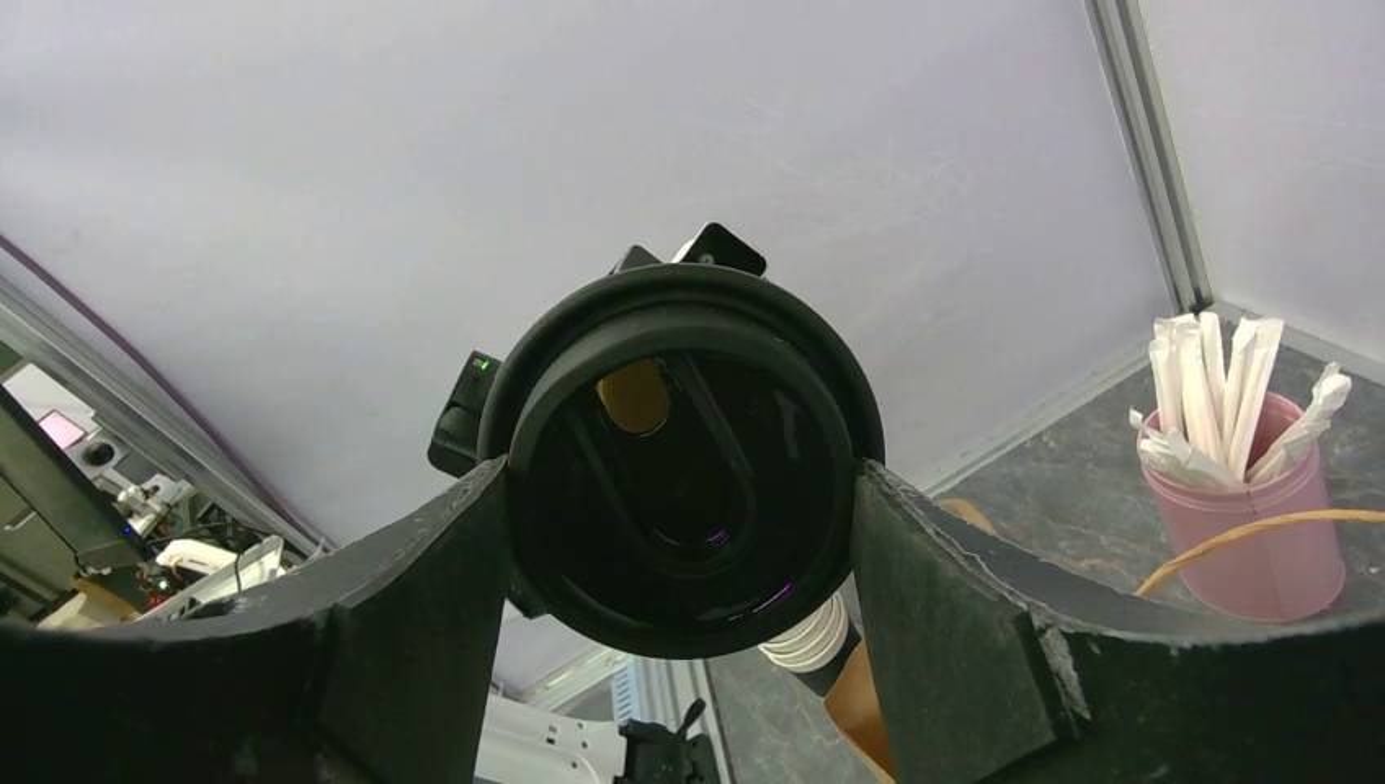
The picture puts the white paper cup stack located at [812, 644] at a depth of 24.2 inches.
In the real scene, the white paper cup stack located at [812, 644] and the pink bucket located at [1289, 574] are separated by 14.0 inches, point to point.
